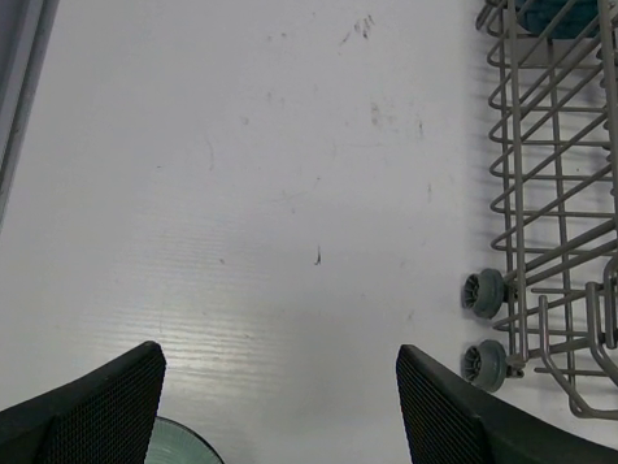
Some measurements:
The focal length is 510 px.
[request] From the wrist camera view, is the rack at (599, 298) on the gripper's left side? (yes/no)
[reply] No
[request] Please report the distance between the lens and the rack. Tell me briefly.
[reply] Somewhere near 24.2 centimetres.
